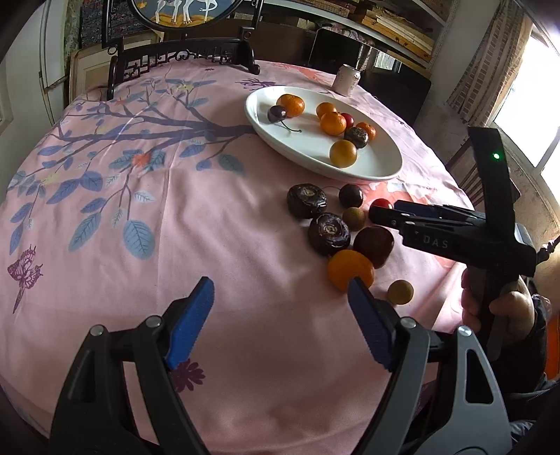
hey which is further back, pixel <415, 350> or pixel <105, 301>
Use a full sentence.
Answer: Of pixel <415, 350> and pixel <105, 301>, the one farther from the camera is pixel <105, 301>.
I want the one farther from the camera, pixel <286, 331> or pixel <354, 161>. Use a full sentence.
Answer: From the camera's viewpoint, the farther of pixel <286, 331> and pixel <354, 161> is pixel <354, 161>.
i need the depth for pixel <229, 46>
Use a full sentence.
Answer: Along the camera's viewing axis, pixel <229, 46> is 42 cm out.
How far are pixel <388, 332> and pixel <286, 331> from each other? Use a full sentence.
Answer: The estimated distance from pixel <286, 331> to pixel <388, 332> is 9 cm.
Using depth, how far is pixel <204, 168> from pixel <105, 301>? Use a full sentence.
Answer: The real-world distance between pixel <204, 168> and pixel <105, 301> is approximately 16 cm.
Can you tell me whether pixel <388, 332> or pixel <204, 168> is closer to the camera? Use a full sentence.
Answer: Of pixel <388, 332> and pixel <204, 168>, the one in front from the camera's view is pixel <388, 332>.
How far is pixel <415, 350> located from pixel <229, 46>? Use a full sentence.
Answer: The segment joining pixel <415, 350> and pixel <229, 46> has a length of 66 cm.
